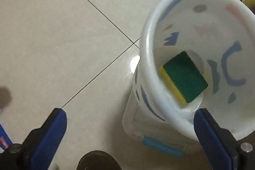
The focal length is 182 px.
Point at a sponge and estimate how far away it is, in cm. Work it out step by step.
Location: (183, 77)
Opposite edges: (169, 60), (196, 97)
Span in pixels = √((196 - 169)² + (97 - 60)²) = 46 px
Physical span ≈ 8.7 cm
Distance = focal length × physical span / span in pixels = 182 × 8.7 / 46 = 34.4 cm
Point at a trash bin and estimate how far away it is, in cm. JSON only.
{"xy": [208, 61], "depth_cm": 32.7}
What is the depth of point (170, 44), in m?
0.355
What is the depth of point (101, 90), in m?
0.462
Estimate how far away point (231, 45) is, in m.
0.262
